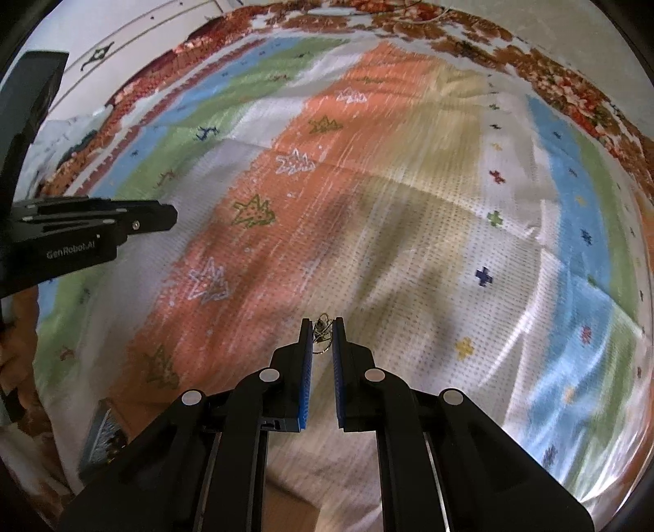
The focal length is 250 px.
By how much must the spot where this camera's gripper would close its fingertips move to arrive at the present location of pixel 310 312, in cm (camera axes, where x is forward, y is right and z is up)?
(3.7, -1.2, 0.7)

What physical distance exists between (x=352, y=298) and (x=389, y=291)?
1.02 inches

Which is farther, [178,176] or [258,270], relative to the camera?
[178,176]

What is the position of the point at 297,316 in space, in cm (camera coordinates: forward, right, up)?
(16.6, -1.9, -3.2)

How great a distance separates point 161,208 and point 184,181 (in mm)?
110

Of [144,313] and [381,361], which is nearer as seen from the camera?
[381,361]

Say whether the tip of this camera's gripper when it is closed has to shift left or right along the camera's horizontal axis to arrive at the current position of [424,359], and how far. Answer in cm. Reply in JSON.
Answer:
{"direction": "right", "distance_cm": 6.3}

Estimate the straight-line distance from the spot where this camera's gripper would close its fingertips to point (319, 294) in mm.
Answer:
46

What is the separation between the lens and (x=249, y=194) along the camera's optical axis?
21.2 centimetres

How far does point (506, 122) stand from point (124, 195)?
522 mm

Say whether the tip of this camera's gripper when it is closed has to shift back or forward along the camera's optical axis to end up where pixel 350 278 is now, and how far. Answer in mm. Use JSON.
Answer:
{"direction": "forward", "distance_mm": 46}

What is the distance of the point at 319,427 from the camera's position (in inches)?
5.32

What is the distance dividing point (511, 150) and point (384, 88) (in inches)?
7.32

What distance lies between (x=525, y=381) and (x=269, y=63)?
0.566 m

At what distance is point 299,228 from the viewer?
0.194m

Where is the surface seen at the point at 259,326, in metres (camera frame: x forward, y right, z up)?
(0.165, -0.046, -0.040)

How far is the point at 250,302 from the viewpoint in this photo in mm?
172

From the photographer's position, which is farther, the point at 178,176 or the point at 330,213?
the point at 178,176

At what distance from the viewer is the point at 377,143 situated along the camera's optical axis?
22.5 cm

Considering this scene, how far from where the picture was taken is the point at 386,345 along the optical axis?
0.153 m

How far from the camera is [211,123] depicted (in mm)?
266

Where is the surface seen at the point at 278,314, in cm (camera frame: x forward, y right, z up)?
(16.8, -3.2, -3.2)

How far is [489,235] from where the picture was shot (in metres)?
0.174

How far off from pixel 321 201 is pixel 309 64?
309 millimetres

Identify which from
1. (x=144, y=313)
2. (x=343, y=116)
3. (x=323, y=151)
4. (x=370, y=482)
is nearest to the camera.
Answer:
(x=370, y=482)

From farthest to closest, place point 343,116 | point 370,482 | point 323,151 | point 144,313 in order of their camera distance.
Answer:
point 343,116, point 323,151, point 144,313, point 370,482

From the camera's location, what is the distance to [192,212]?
0.208m
